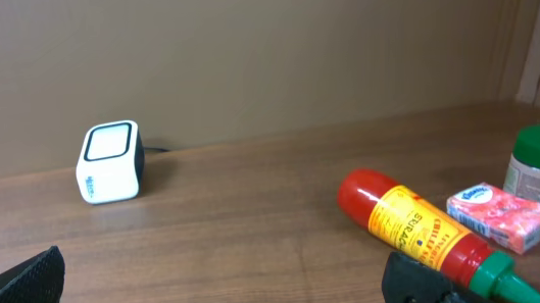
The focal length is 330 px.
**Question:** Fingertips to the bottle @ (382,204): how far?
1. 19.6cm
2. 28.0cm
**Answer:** 2

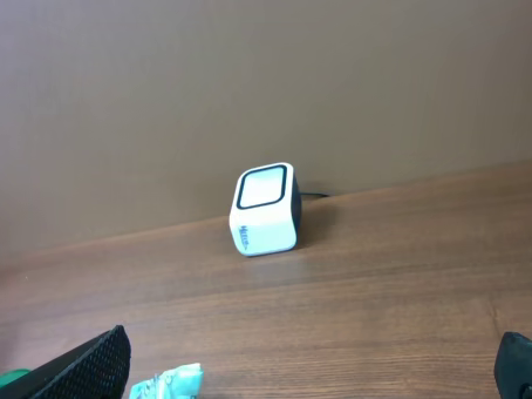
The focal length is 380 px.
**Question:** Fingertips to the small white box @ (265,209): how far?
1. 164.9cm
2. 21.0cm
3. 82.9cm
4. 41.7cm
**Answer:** 4

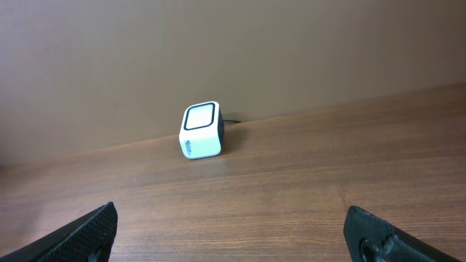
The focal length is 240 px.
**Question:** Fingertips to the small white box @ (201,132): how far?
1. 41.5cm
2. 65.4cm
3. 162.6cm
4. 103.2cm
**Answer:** 1

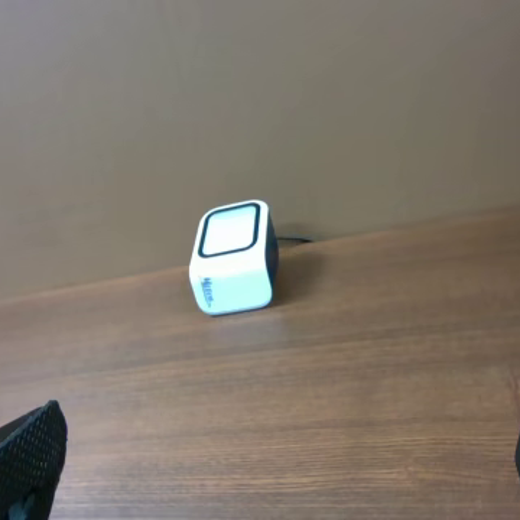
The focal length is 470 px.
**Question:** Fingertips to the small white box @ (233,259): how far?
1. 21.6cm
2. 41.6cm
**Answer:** 2

